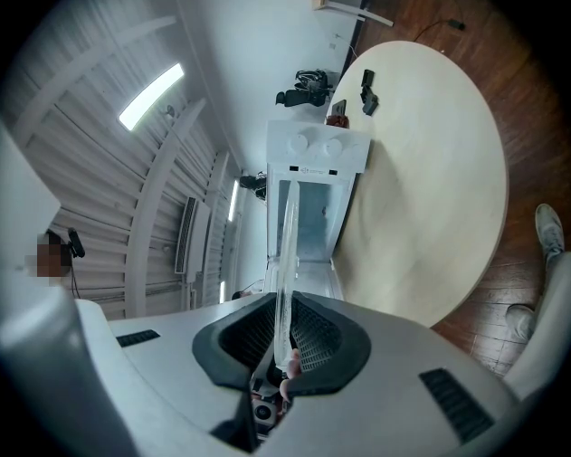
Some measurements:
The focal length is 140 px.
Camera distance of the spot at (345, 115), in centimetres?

~39.6cm.

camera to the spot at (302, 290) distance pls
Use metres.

~0.409m.

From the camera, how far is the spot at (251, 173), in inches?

~176.7in.

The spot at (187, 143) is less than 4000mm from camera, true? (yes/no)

Yes.

